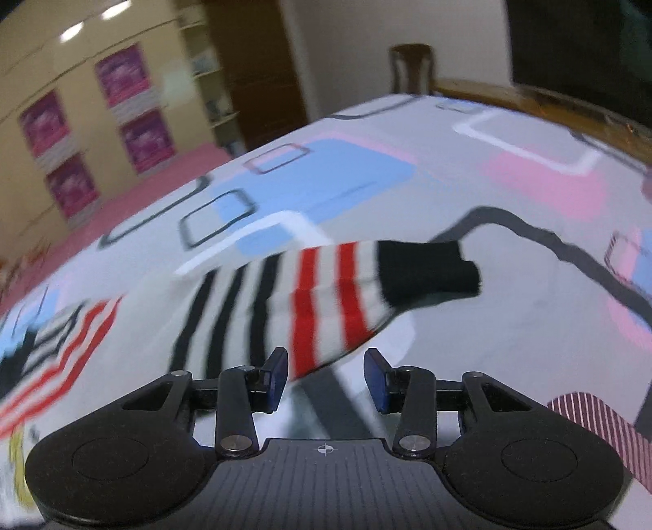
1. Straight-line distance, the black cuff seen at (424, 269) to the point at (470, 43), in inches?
approx. 79.1in
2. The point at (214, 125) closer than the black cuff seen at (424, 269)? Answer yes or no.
no
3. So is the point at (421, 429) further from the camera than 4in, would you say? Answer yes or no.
no
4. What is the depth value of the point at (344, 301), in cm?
approx. 22.0cm
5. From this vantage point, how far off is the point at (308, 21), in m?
approx. 2.311m
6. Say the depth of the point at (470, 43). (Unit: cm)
approx. 130.0cm
